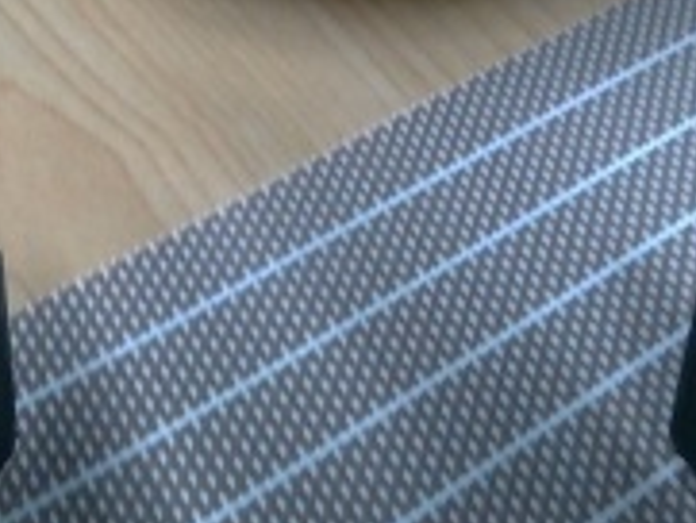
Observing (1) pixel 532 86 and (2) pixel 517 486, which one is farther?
(1) pixel 532 86

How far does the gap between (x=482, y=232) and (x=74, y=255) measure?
0.06 m

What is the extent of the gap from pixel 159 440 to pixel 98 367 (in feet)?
0.04

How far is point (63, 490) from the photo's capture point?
0.10 meters

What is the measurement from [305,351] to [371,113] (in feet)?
0.14

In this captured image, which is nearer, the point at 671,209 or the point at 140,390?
the point at 140,390

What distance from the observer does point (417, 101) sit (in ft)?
0.45

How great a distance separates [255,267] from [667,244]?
0.198 ft

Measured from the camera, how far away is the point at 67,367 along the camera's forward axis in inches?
4.26

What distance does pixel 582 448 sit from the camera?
0.11m

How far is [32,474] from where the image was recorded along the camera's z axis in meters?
0.10

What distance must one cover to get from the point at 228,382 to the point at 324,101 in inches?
1.96

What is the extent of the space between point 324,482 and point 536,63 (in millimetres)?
79

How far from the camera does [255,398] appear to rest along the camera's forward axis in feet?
0.36

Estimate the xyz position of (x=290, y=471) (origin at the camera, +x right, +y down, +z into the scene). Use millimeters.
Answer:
(-8, 26, 105)

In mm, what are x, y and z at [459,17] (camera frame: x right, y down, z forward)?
(19, -42, 146)

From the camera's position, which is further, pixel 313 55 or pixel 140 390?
pixel 313 55

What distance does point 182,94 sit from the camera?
0.433 ft

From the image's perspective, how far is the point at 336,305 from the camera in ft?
0.38

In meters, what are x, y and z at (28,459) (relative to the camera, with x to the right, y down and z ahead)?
(-0.040, 0.025, 0.102)

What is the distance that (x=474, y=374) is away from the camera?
0.11 m
